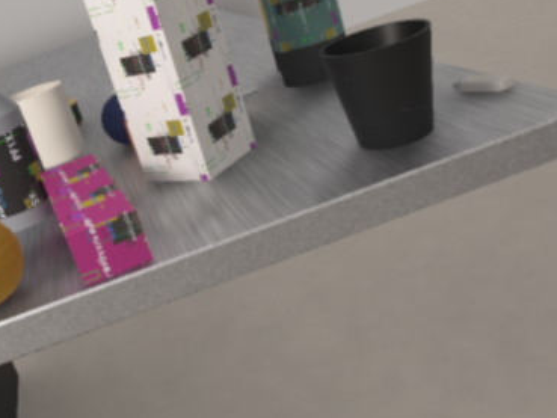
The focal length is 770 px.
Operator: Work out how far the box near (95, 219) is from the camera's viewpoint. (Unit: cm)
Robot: The depth is 51 cm.
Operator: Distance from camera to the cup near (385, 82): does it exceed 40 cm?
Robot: yes
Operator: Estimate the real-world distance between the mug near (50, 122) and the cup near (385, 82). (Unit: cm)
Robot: Around 41 cm, point to point.
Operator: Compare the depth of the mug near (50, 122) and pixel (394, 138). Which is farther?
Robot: The farther one is the mug near (50, 122).
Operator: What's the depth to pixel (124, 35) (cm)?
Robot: 62 cm or so.
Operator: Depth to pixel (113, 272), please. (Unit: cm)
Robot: The depth is 52 cm.
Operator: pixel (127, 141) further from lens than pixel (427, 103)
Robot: yes
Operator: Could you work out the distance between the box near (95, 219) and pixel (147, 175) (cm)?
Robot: Close to 18 cm.
